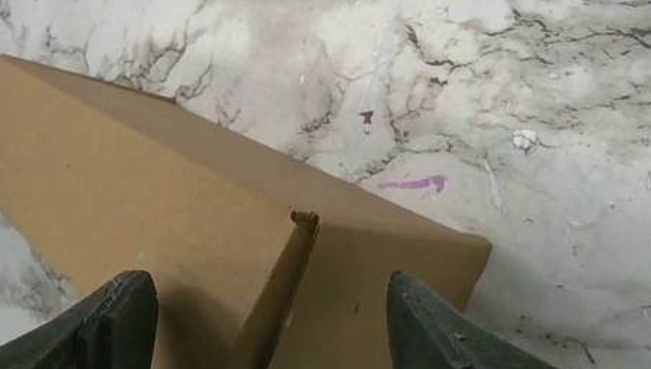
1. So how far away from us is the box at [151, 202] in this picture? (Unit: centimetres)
16.3 centimetres
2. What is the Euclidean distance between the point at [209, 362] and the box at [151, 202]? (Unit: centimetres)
4.9 centimetres
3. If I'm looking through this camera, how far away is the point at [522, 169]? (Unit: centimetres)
20.3 centimetres
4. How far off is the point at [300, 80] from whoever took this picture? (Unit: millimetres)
265 millimetres
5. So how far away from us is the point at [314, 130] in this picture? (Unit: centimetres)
25.7 centimetres
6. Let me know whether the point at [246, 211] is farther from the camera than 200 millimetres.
no
